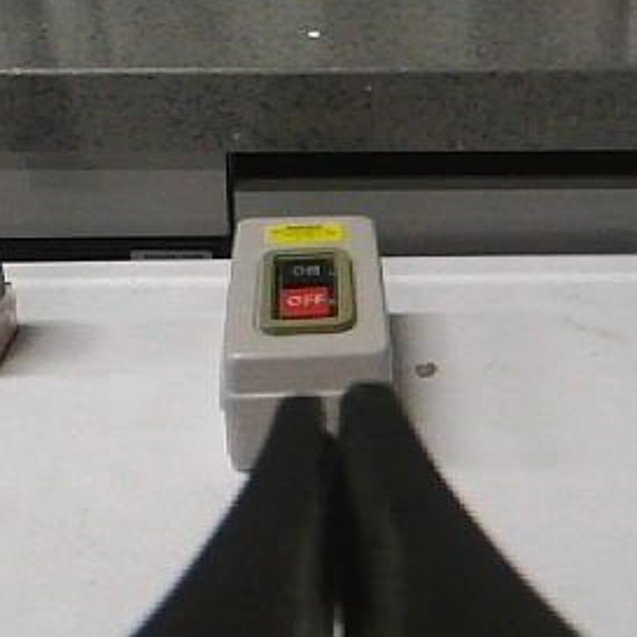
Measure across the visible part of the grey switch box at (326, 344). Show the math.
Physical span ~ 5.6 cm
Edge pixels: (225, 344), (388, 344)
Span in the image = 388 - 225 = 163 px
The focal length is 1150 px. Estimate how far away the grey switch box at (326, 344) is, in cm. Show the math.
Distance = focal length * physical span / span in the image = 1150 * 5.6 / 163 = 39.5 cm
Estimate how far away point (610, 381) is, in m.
0.46
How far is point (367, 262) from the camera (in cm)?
44.7
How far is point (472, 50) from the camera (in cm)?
53.8
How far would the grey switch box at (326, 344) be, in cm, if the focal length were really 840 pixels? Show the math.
Distance = focal length * physical span / span in the image = 840 * 5.6 / 163 = 28.9 cm
